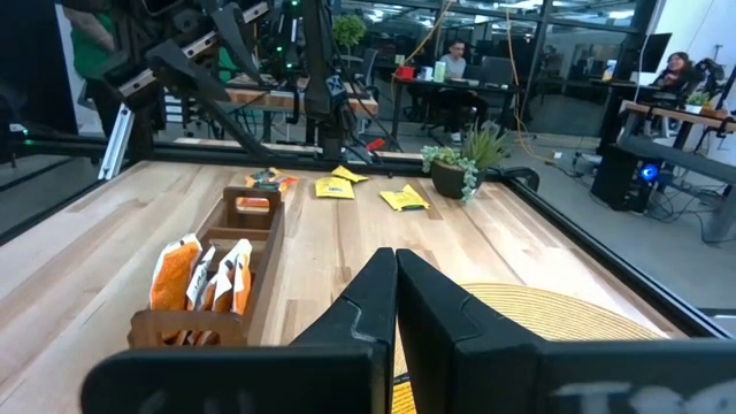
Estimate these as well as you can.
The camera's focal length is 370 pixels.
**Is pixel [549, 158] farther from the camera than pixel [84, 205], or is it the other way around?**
Pixel [549, 158].

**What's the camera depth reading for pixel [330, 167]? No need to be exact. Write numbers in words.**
Seventy-five centimetres.

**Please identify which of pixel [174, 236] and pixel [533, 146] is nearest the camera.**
Pixel [174, 236].

